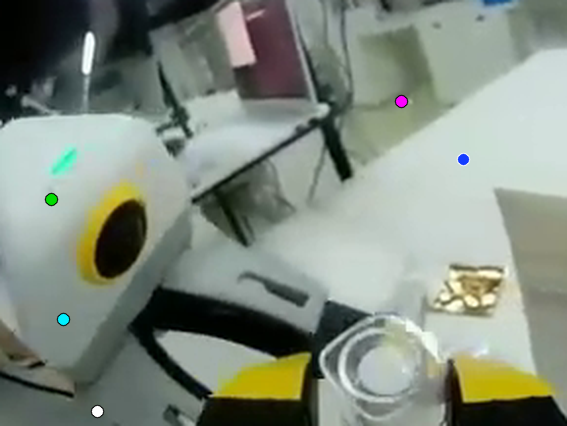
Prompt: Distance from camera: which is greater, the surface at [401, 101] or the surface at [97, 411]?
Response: the surface at [401, 101]

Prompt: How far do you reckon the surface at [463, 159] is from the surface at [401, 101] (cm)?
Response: 320.6 cm

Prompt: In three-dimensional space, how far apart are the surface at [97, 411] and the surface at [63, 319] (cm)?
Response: 4.2 cm

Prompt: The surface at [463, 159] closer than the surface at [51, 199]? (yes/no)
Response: no

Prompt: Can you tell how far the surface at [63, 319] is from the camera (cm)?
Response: 9.8 cm

